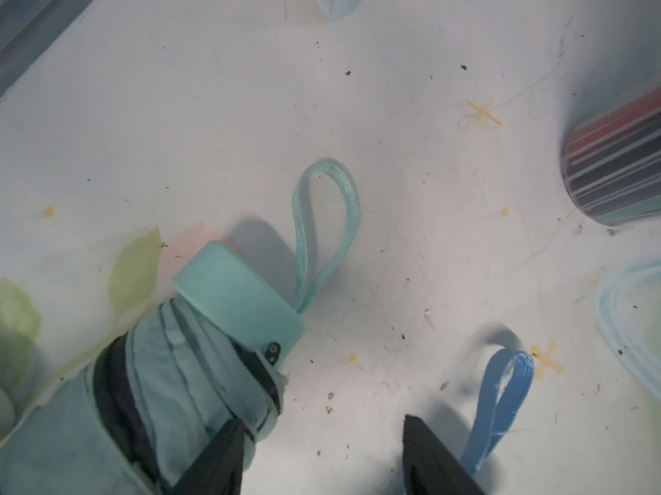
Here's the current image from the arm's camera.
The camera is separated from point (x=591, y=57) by nineteen centimetres.
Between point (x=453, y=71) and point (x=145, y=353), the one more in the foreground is point (x=145, y=353).
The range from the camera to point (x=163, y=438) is eight centimetres.
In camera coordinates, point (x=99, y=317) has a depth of twelve centimetres.
